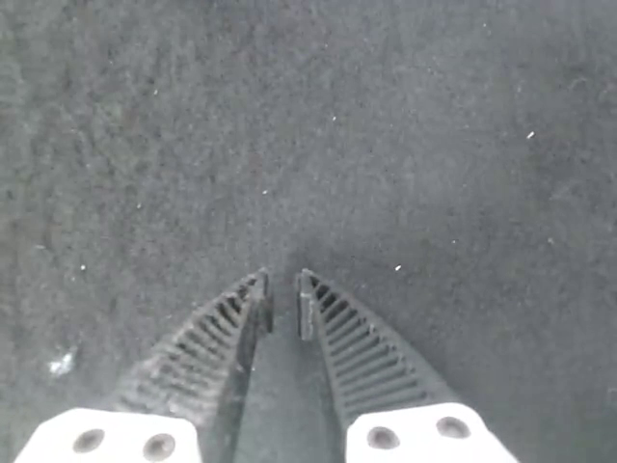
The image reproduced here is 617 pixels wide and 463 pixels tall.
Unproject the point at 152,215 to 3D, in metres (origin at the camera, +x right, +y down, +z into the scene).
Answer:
(-0.045, -0.003, 0.133)

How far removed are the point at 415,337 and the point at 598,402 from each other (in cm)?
5.5

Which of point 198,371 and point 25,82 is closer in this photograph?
point 198,371

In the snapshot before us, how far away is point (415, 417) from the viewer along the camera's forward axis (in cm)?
7.7

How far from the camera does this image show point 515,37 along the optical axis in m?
0.13

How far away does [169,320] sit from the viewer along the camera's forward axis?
0.13 m

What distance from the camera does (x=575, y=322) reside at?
127 mm

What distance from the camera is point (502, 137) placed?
13.1cm

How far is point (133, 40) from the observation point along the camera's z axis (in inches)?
5.40

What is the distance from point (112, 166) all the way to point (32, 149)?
25 millimetres

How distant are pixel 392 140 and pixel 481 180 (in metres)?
0.03

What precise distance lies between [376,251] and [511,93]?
6.3 centimetres

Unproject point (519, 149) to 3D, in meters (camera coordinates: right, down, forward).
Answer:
(0.064, -0.022, 0.130)

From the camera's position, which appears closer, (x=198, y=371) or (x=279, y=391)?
(x=198, y=371)

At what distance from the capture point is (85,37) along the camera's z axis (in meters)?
0.14

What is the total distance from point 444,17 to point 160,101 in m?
0.09

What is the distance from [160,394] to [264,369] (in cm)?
5.0

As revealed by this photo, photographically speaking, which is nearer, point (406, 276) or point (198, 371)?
point (198, 371)

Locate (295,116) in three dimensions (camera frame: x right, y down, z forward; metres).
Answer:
(-0.002, -0.033, 0.132)

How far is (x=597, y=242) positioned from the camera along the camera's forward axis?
12.8 centimetres

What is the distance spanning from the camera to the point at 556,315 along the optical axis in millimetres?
127
